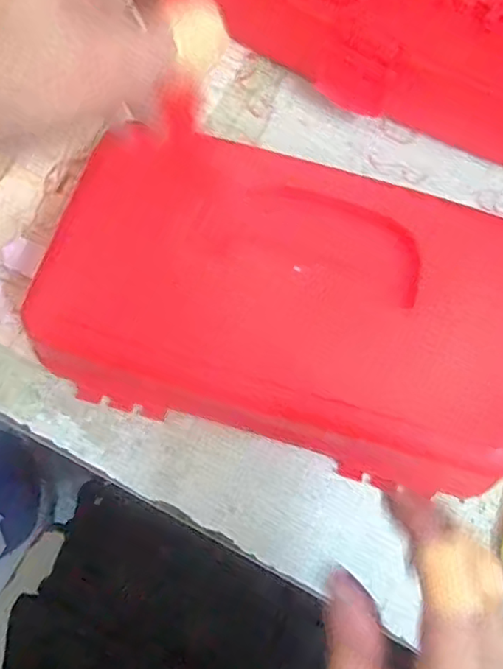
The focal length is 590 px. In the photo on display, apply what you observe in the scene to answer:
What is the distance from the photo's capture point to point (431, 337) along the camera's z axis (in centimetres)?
37.2

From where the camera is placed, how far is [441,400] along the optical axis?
0.37 meters

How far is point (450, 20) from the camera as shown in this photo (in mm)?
516

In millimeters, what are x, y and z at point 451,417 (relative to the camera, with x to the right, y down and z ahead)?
(126, 52, 363)

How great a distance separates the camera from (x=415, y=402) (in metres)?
0.37

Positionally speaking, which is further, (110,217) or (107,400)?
(107,400)

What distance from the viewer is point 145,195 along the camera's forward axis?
39.0 cm

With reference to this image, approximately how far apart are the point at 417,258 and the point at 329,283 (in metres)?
0.06

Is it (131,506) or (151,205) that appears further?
(131,506)

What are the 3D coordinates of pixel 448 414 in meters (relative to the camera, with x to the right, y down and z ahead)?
(0.124, 0.050, 0.363)

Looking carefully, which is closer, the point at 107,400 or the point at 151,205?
the point at 151,205

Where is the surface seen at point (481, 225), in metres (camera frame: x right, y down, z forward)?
(0.155, -0.073, 0.391)

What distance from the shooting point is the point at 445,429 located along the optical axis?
0.36m

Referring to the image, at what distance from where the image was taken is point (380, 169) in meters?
0.49

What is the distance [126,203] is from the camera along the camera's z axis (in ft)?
1.29

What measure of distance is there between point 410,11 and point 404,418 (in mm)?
371

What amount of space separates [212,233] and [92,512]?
0.32 meters

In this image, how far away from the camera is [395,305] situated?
380 millimetres

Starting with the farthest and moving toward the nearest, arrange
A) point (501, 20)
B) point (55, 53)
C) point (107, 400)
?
point (501, 20) > point (107, 400) > point (55, 53)

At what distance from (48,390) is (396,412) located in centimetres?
25.9

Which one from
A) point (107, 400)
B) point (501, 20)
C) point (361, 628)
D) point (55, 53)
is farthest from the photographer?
point (501, 20)

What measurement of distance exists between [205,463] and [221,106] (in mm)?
304
